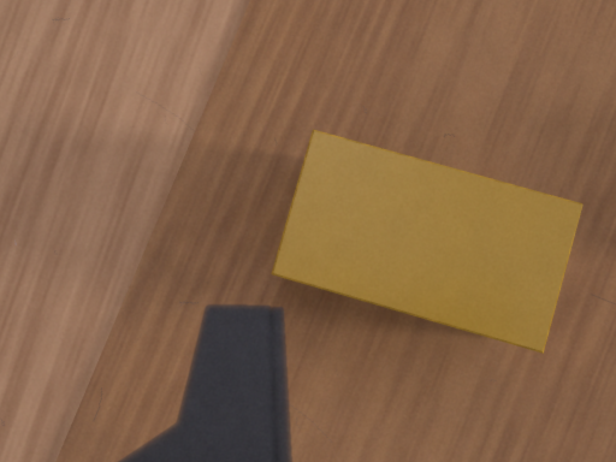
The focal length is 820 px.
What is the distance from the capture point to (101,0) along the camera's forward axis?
0.277 metres

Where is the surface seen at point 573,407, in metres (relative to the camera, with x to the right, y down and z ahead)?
(0.084, 0.056, 0.271)

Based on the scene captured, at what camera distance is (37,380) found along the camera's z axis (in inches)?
10.61

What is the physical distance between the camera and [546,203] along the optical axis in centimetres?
22.1

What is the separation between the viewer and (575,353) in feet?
0.894

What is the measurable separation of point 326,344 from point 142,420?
0.214 feet

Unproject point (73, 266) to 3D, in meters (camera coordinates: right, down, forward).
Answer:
(-0.079, 0.012, 0.272)

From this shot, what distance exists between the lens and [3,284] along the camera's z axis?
10.67 inches

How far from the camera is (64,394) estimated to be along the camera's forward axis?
0.884ft

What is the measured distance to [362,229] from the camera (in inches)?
8.63

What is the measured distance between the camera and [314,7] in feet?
0.909

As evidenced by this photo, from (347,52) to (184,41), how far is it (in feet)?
0.181
